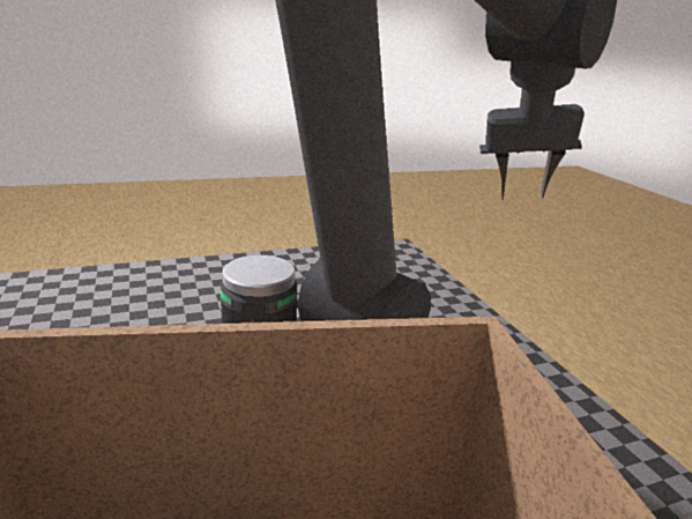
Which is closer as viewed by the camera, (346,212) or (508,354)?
(508,354)

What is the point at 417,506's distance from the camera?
378 mm

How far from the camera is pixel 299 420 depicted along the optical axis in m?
0.328

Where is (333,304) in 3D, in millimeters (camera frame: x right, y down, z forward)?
(-13, 45, 523)

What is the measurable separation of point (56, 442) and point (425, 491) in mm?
245

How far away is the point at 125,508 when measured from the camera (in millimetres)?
336

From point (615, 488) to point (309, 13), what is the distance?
32.9 centimetres

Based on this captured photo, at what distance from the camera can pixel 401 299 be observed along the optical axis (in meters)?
0.506

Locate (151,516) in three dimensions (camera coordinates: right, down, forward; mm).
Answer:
(-128, 169, 342)

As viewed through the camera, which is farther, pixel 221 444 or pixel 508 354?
pixel 221 444

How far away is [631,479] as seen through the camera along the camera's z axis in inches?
19.70

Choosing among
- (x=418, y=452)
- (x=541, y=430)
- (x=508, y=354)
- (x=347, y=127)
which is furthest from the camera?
(x=347, y=127)

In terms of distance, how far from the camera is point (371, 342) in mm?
312

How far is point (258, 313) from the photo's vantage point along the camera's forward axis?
55.4cm

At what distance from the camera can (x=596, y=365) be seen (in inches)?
89.31

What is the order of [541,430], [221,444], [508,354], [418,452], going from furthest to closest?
[418,452], [221,444], [508,354], [541,430]

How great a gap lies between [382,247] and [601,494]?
0.976 ft

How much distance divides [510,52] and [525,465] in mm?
468

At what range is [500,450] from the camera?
30.3 centimetres

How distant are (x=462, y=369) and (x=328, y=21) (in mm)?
251

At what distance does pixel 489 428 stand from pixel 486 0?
0.389 m

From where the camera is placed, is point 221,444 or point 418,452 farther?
point 418,452

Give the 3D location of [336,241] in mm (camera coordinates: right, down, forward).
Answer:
(-8, -17, 468)
